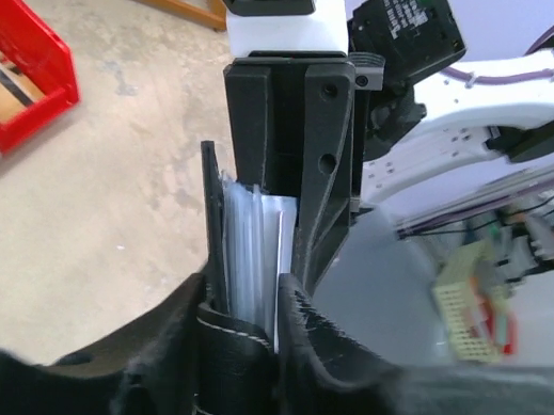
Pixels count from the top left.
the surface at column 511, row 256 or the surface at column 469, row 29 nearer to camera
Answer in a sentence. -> Of the surface at column 511, row 256 and the surface at column 469, row 29, nearest the camera position is the surface at column 469, row 29.
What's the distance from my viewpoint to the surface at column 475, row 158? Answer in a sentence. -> In camera coordinates, the surface at column 475, row 158 has a depth of 513 mm.
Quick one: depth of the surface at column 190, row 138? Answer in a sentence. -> From the lens, the surface at column 190, row 138 is about 629 mm away.
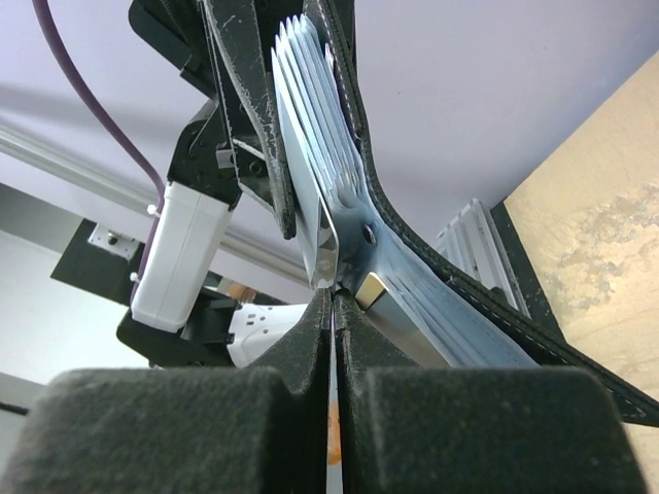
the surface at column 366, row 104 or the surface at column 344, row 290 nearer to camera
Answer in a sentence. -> Of the surface at column 366, row 104 and the surface at column 344, row 290, nearest the camera position is the surface at column 344, row 290.
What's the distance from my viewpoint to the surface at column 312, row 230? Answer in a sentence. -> In camera coordinates, the surface at column 312, row 230 has a depth of 136 mm.
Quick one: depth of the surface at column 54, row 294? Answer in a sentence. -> From the lens, the surface at column 54, row 294 is about 2624 mm away.
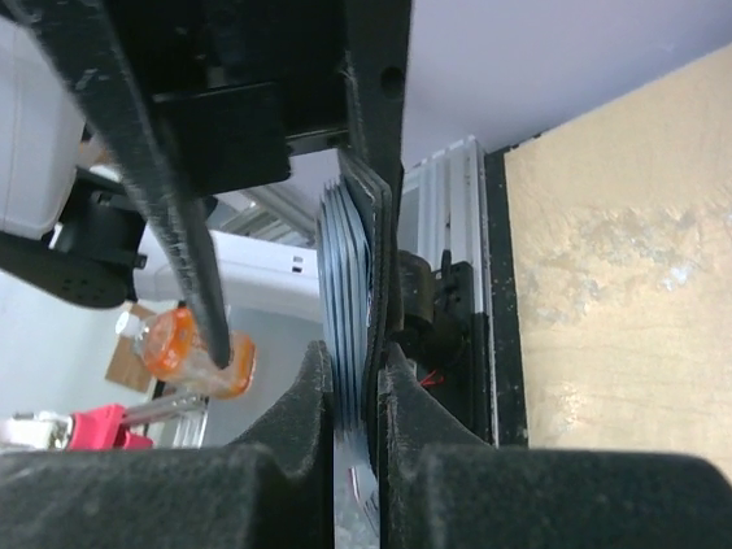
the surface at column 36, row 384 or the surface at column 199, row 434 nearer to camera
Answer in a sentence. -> Of the surface at column 36, row 384 and the surface at column 199, row 434, nearest the camera position is the surface at column 199, row 434.
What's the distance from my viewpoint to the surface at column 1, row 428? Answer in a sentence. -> In camera coordinates, the surface at column 1, row 428 has a depth of 883 mm.
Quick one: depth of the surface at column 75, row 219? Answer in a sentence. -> From the lens, the surface at column 75, row 219 is about 401 mm away.
